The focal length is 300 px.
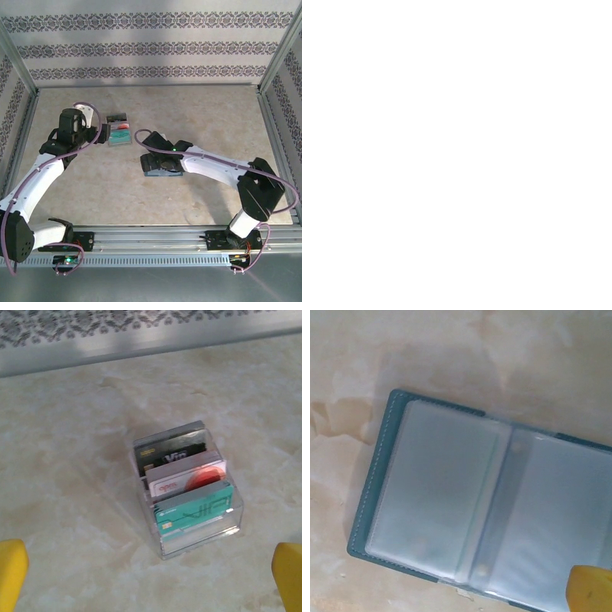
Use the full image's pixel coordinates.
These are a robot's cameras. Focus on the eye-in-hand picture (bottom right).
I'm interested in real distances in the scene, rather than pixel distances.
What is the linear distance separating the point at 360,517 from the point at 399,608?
0.060 metres

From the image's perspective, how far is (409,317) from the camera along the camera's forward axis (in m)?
0.188

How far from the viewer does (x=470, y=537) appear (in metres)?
0.172

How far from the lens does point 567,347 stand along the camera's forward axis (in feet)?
0.626

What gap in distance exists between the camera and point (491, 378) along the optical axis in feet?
0.616

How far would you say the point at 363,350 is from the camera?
7.32 inches

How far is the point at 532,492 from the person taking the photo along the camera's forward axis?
0.175 m

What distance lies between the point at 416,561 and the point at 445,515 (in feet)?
0.103

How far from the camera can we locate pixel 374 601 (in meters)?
0.176

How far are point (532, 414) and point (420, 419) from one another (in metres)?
0.067

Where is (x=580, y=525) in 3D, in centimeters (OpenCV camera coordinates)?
(6.7, 3.6, 17.5)

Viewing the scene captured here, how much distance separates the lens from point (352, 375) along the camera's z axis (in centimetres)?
18.5

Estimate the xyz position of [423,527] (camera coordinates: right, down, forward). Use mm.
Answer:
(-22, 38, 171)

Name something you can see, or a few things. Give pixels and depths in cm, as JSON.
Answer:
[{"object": "card holder", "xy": [498, 502], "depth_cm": 17.4}]

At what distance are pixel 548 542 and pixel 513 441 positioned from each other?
0.060 meters
